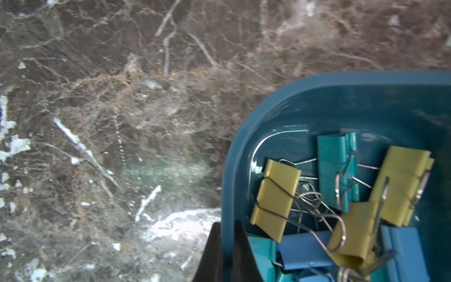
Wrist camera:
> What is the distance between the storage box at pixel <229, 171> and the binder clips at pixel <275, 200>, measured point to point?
The distance separating the storage box at pixel <229, 171> and the binder clips at pixel <275, 200> is roughly 2.3 inches.
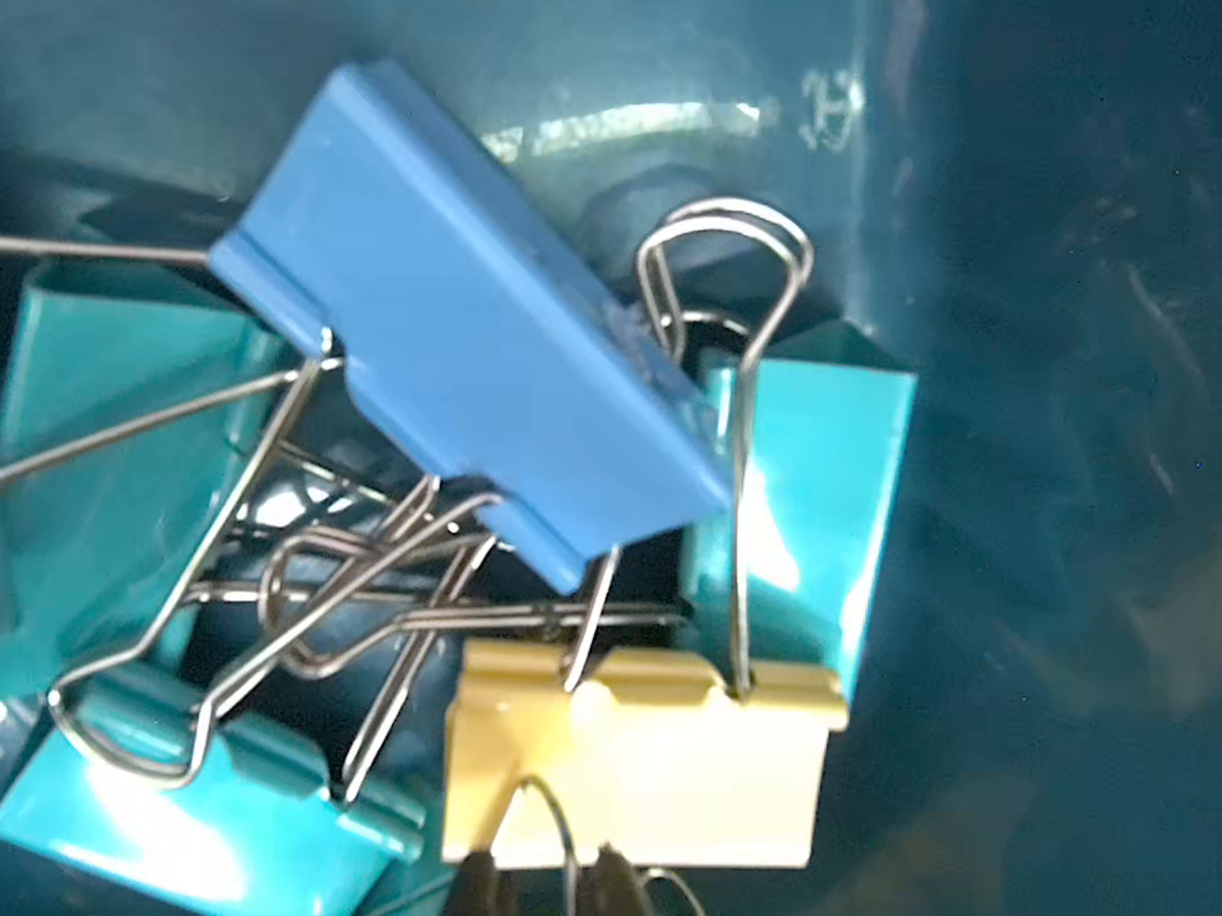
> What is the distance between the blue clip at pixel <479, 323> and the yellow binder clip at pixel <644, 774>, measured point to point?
The distance separating the blue clip at pixel <479, 323> and the yellow binder clip at pixel <644, 774> is roughly 2.5 inches.
